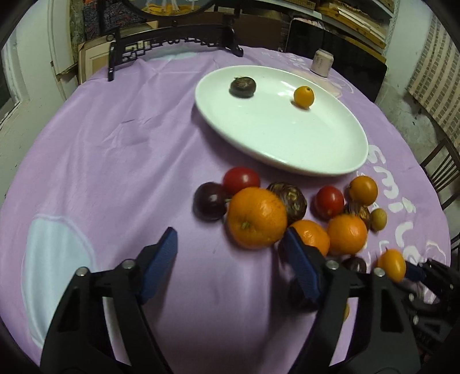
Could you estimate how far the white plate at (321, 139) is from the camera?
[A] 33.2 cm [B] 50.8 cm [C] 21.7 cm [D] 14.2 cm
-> [C]
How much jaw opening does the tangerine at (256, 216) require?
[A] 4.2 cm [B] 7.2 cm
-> [A]
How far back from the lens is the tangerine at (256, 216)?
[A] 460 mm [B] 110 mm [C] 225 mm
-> [B]
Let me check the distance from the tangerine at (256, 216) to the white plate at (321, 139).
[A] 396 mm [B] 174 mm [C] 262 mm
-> [B]
